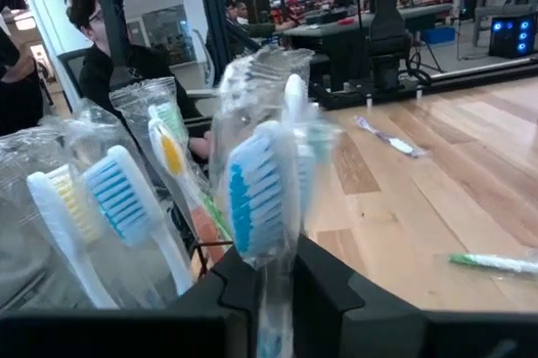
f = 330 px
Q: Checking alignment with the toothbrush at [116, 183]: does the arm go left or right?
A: Left.
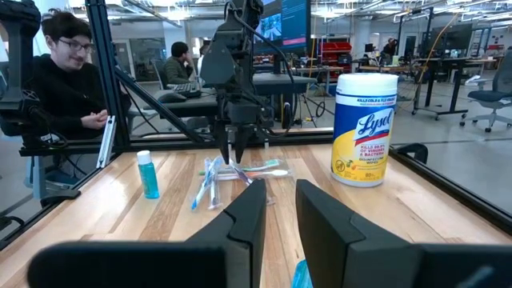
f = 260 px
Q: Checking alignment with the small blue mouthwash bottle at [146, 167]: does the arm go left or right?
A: Left.
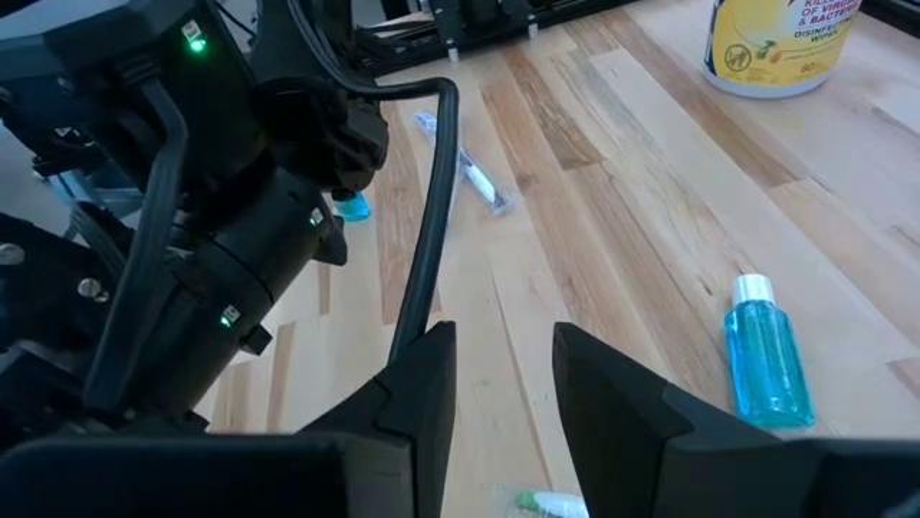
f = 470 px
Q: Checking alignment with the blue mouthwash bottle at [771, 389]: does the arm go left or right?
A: Right.
